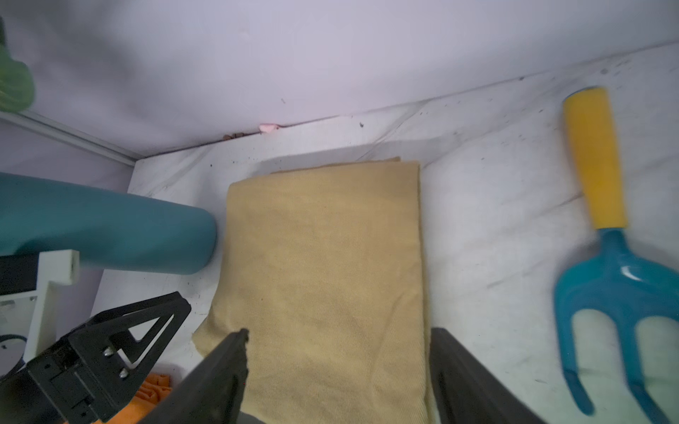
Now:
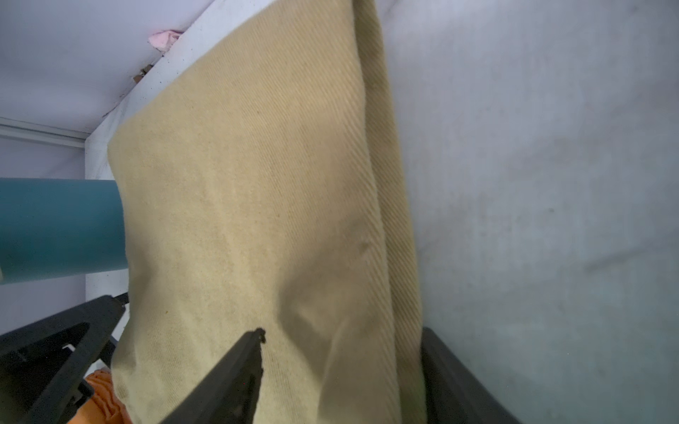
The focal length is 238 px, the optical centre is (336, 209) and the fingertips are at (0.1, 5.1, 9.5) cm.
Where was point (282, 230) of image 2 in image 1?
[369, 257]
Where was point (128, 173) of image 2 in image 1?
[248, 209]
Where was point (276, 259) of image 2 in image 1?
[364, 269]
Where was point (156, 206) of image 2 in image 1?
[270, 232]
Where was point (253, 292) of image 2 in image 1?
[344, 287]
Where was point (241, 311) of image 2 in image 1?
[331, 297]
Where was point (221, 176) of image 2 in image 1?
[330, 225]
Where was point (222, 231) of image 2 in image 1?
[324, 253]
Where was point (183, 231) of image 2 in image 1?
[290, 250]
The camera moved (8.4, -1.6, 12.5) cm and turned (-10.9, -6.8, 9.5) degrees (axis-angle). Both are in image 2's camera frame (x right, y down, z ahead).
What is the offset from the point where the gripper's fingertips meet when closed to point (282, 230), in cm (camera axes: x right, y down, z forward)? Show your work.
Match in image 1: (369, 257)
Lens distortion: small
With the camera's turn undone = (369, 257) rotated by (10.9, 6.8, -9.5) degrees = (401, 203)
Parallax in x = 401 − 282 = 119 px
Pixels from centre = 401 − 336 = 65 px
Depth = (focal length × move right − pixels from centre × move ahead) ÷ parallax = (238 × 8.4 − 65 × 12.5) ÷ 119 = (1999.2 − 812.5) ÷ 119 = 1186.7 ÷ 119 = 10.0 cm
Right of the camera = (x − centre x) × depth ÷ focal length = (282 − 336) × 10.0 ÷ 238 = -2.3 cm
Down from the camera = (y − centre y) × depth ÷ focal length = (230 − 209) × 10.0 ÷ 238 = 0.9 cm
Offset = (right, down, depth) − fingertips = (-2.3, 0.9, 10.0) − (0.1, 5.1, 9.5) = (-2.4, -4.2, 0.5) cm
Between the fingers? no
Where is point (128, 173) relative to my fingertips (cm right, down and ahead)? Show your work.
Match in image 1: (248, 209)
Lens distortion: small
With the camera's turn undone = (248, 209) rotated by (10.9, 6.8, -9.5) degrees = (275, 176)
Parallax in x = 275 − 128 = 147 px
Pixels from centre = 275 − 336 = -61 px
Depth = (focal length × move right − pixels from centre × move ahead) ÷ parallax = (238 × 8.4 − (-61) × 12.5) ÷ 147 = (1999.2 − (-762.5)) ÷ 147 = 2761.7 ÷ 147 = 18.8 cm
Right of the camera ≈ -16.5 cm
Down from the camera ≈ -2.7 cm
Offset = (right, down, depth) − fingertips = (-16.5, -2.7, 18.8) − (0.1, 5.1, 9.5) = (-16.6, -7.8, 9.3) cm
Between the fingers? no
